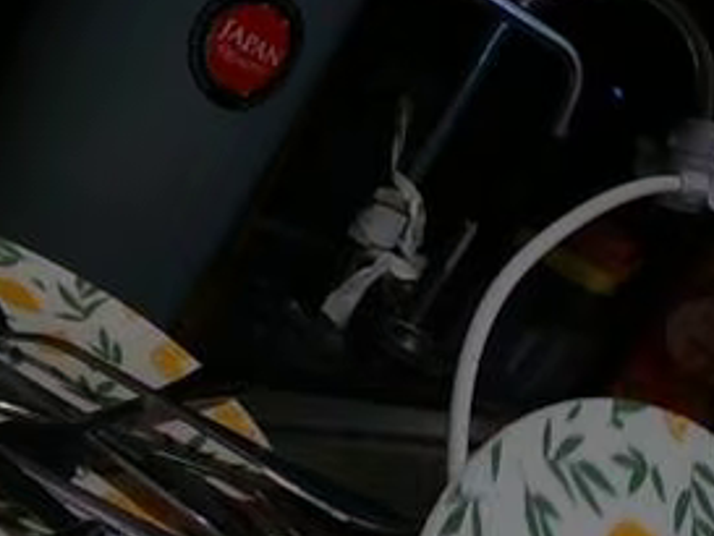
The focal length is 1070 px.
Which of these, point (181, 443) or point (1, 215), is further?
point (1, 215)

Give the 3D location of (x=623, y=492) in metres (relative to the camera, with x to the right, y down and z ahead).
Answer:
(0.061, 0.052, 0.241)

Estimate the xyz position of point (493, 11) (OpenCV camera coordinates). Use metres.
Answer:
(0.061, -0.115, 0.483)

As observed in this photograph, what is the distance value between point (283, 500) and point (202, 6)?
191 mm

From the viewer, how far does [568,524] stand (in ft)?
0.729

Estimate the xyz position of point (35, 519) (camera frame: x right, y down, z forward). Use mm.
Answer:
(-72, 56, 232)

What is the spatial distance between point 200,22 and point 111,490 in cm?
19.9

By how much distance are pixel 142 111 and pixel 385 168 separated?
0.928ft

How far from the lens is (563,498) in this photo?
22.6 cm

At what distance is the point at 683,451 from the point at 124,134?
0.238 metres

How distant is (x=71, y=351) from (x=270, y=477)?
0.219ft

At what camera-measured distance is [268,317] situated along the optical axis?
2.136 feet

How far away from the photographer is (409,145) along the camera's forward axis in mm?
668

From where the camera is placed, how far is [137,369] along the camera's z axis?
1.094 ft

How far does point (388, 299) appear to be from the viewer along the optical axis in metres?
0.659

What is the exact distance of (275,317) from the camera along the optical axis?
655mm

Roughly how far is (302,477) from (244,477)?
0.020 meters

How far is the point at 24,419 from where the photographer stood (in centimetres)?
25.6

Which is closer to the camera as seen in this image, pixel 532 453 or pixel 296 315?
pixel 532 453

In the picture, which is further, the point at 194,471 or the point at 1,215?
the point at 1,215

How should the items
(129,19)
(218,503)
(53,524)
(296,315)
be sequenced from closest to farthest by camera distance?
(53,524), (218,503), (129,19), (296,315)

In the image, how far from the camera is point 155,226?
0.422 meters

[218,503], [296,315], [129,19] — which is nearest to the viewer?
[218,503]
